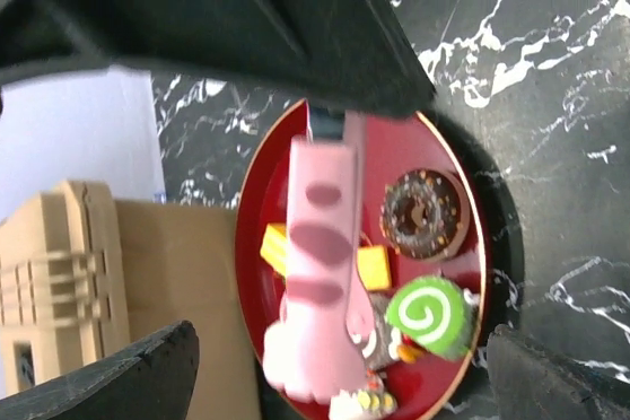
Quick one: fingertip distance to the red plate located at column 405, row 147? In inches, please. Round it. 11 inches
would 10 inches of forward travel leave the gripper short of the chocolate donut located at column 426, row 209 No
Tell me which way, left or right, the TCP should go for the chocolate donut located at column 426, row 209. Right
